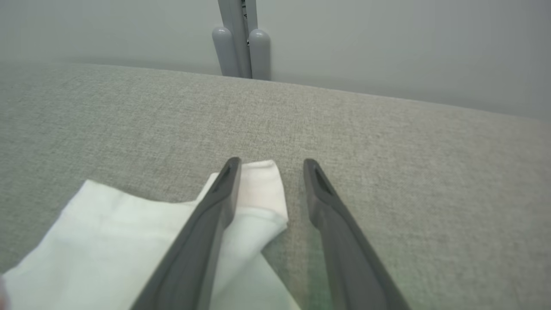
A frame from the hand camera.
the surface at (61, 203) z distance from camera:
119 mm
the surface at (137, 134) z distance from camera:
153 mm
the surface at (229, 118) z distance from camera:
163 mm
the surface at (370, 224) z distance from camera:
116 mm
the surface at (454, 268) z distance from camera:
105 mm
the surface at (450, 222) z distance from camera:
118 mm
